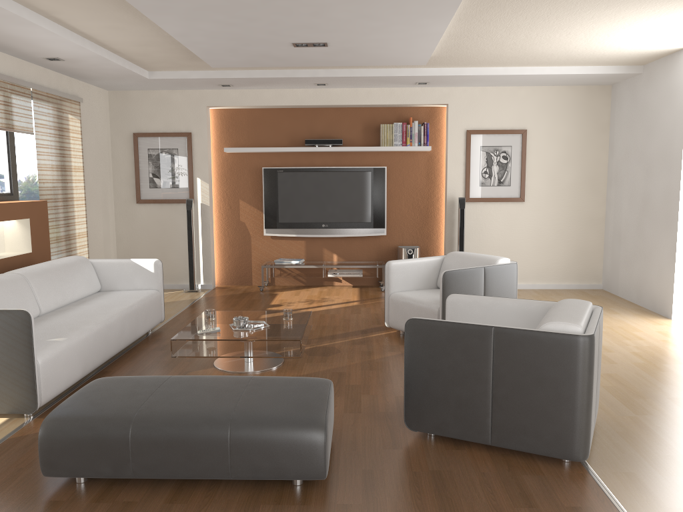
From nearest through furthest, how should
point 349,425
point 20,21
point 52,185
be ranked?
point 349,425 → point 20,21 → point 52,185

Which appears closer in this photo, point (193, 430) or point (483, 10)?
point (193, 430)

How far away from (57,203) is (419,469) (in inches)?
193

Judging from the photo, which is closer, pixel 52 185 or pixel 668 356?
pixel 668 356

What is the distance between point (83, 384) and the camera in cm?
404

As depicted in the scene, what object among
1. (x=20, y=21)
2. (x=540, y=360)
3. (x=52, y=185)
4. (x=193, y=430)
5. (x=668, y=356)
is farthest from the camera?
(x=52, y=185)

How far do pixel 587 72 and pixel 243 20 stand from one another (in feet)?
13.2

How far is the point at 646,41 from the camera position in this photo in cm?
526

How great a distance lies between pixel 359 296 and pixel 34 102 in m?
3.98

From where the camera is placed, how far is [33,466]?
9.41 feet

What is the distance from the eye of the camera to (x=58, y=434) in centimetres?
259

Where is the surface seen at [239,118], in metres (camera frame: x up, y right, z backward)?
(1.77, -1.32, -7.62)

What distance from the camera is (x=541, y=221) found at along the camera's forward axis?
7410mm

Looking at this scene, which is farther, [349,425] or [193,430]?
[349,425]

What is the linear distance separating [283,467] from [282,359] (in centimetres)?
200

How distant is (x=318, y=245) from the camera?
779 cm

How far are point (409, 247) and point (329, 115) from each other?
1980mm

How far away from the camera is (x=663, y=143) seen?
597 cm

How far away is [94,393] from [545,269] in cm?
598

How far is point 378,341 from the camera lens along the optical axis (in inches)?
200

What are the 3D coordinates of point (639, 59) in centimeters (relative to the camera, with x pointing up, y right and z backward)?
(202, 306, -607)

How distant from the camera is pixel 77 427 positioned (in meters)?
2.60

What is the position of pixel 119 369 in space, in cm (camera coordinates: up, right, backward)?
(-83, -164, -437)
